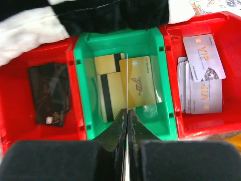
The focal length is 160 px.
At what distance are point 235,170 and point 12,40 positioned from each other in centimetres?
24.8

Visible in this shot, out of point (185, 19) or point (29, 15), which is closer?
point (29, 15)

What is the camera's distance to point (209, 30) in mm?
274

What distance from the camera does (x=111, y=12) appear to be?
21.6 centimetres

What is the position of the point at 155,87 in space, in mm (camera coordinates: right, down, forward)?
(61, -5, 278)

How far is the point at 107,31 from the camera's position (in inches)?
9.43

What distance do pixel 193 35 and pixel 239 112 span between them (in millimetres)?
148

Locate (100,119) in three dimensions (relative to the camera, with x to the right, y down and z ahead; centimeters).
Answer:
(-3.2, 4.6, 26.2)

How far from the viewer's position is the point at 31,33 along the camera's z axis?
0.21m

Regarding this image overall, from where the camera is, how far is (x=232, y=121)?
221 millimetres

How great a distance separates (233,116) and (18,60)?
0.35 meters

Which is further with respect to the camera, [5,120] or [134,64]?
[134,64]

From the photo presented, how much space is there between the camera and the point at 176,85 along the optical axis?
0.708ft

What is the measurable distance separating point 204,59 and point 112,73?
16.0 cm

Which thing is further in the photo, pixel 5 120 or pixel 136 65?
pixel 136 65

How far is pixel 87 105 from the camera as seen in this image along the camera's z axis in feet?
0.73

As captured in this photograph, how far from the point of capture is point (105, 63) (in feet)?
0.95
